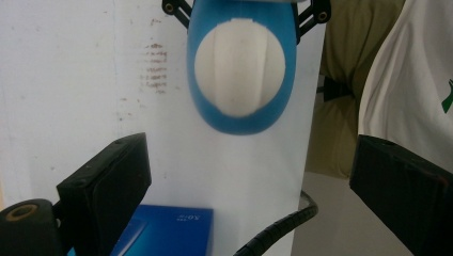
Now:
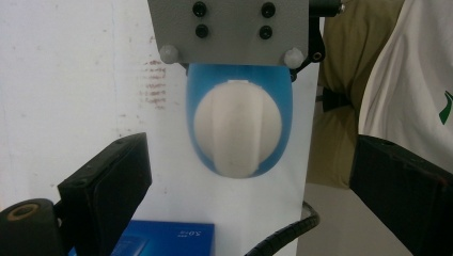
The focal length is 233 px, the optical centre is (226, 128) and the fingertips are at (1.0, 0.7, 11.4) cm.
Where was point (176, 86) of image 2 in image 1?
[177, 71]
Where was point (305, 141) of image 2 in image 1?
[305, 128]
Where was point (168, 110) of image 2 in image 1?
[168, 94]
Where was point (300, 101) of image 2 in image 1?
[302, 88]
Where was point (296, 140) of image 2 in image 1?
[296, 125]
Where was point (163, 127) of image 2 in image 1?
[164, 111]
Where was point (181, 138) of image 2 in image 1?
[181, 122]
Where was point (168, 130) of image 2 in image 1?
[168, 115]
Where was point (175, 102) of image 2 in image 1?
[176, 87]
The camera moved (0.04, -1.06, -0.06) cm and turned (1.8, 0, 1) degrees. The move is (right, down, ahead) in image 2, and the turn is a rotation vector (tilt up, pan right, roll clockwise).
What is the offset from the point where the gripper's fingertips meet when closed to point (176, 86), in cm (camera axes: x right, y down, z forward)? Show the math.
Match in image 1: (177, 71)
Lens distortion: small
Without the rotation = (177, 71) rotated by (-1.8, 0, -1) degrees = (176, 80)
Disparity in y = 80 − 86 = -6 px, too small to triangulate
Depth ≈ 34.4 cm
Right of the camera = (x − centre x) × depth / focal length = (176 − 226) × 34.4 / 233 = -7.4 cm
Down from the camera = (y − centre y) × depth / focal length = (86 − 128) × 34.4 / 233 = -6.2 cm
Offset = (right, down, depth) − fingertips = (-7.4, -6.2, 34.4) − (1.0, 0.7, 11.4) = (-8.4, -6.9, 23.0) cm
Would closing now pinch that exact spot? no
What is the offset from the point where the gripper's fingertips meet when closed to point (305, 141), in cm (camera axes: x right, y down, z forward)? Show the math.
Match in image 1: (305, 128)
Lens distortion: small
Without the rotation = (305, 128) rotated by (-1.8, 0, -1) degrees = (305, 134)
Disparity in y = 134 − 141 = -7 px, too small to triangulate
Depth ≈ 35.2 cm
Right of the camera = (x − centre x) × depth / focal length = (305 − 226) × 35.2 / 233 = 11.9 cm
Down from the camera = (y − centre y) × depth / focal length = (141 − 128) × 35.2 / 233 = 2.0 cm
Offset = (right, down, depth) − fingertips = (11.9, 2.0, 35.2) − (1.0, 0.7, 11.4) = (10.9, 1.3, 23.8) cm
Would closing now pinch that exact spot? no
